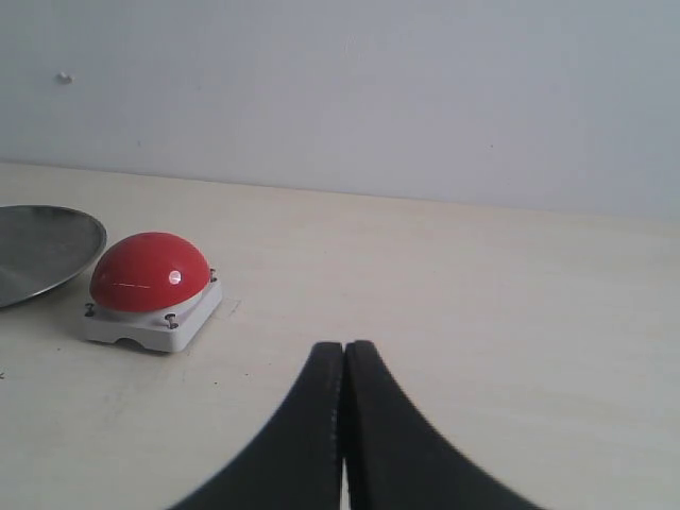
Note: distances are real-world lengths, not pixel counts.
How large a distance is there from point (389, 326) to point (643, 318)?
0.23m

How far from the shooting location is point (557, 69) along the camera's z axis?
576 mm

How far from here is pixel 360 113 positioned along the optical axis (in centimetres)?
63.8

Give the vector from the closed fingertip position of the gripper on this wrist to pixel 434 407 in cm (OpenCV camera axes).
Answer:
(6.6, 8.8, 24.9)

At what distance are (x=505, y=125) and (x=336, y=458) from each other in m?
0.60

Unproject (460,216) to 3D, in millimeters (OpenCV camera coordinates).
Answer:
(151, -21, 648)

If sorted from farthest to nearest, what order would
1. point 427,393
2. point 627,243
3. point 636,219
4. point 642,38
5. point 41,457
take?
point 636,219 → point 627,243 → point 642,38 → point 427,393 → point 41,457

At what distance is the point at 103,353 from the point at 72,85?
1.421 ft

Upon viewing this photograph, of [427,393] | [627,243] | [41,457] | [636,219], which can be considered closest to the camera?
[41,457]

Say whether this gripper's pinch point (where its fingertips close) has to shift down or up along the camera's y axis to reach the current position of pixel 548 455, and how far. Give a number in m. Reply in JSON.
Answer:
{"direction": "down", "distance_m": 0.108}

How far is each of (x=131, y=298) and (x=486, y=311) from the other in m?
0.30

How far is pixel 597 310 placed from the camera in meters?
0.48

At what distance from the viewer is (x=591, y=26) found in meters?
0.55

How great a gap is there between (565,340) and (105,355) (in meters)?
0.37

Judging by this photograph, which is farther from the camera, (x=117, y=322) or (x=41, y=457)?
(x=117, y=322)

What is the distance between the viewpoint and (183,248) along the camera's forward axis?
42.0cm

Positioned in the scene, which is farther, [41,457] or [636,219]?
[636,219]

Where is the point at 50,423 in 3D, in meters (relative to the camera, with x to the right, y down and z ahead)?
(-0.187, 0.123, 0.344)

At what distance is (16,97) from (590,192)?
2.471 ft

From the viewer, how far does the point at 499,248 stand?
0.58m

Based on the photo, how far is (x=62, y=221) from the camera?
575mm

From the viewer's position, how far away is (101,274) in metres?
0.40

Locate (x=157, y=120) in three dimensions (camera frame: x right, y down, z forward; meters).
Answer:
(-0.237, -0.148, 0.690)

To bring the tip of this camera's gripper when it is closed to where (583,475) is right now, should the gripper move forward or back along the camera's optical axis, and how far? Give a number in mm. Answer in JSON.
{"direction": "forward", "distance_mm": 205}

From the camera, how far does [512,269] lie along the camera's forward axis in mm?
541

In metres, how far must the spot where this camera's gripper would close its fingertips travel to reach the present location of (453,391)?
0.29

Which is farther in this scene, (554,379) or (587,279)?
(587,279)
